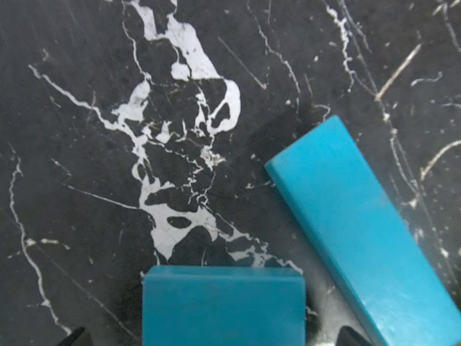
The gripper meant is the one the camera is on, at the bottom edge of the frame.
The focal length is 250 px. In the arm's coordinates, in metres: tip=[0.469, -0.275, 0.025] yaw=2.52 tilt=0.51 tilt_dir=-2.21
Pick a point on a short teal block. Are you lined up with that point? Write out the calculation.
Short teal block: pixel (223, 313)
Where the gripper would land: (216, 340)
Error right in the image ≈ 0.003 m
Error up in the image ≈ 0.012 m
Image right, in the arm's axes = (cos(yaw), sin(yaw)) = (cos(2.52), sin(2.52)) = (-0.813, 0.582)
Image up, in the arm's axes = (-sin(yaw), cos(yaw)) = (-0.582, -0.813)
Move = error right * image right + error up * image up = 0.003 * (-0.813, 0.582) + 0.012 * (-0.582, -0.813) = (-0.009, -0.008) m
Goal = tip + move = (0.469, -0.275) + (-0.009, -0.008) = (0.460, -0.283) m
Length of the move = sqrt((-0.009)^2 + (-0.008)^2) = 0.012 m
Lined up (within 0.02 m)? 0.012 < 0.02, so yes
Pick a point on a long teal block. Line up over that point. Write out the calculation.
Long teal block: pixel (366, 240)
Where the gripper would land: (216, 340)
Error right in the image ≈ 0.053 m
Error up in the image ≈ 0.036 m
Image right, in the arm's axes = (cos(yaw), sin(yaw)) = (cos(2.52), sin(2.52)) = (-0.813, 0.582)
Image up, in the arm's axes = (-sin(yaw), cos(yaw)) = (-0.582, -0.813)
Move = error right * image right + error up * image up = 0.053 * (-0.813, 0.582) + 0.036 * (-0.582, -0.813) = (-0.064, 0.002) m
Goal = tip + move = (0.469, -0.275) + (-0.064, 0.002) = (0.405, -0.273) m
Length of the move = sqrt((-0.064)^2 + 0.002^2) = 0.064 m
Already lined up (within 0.02 m)? 0.064 >= 0.02, so no
